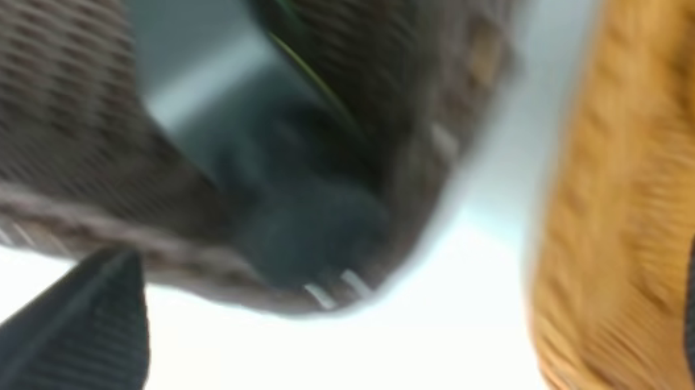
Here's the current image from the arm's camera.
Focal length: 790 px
Relative to my fingertips, how far to the side is the dark pump bottle seen at (x=230, y=100) (cm)? Count right as positive.
-4.7
Along the direction of approach, how far does the dark pump bottle seen at (x=230, y=100) lie ahead of the tips (cm)?
9.7
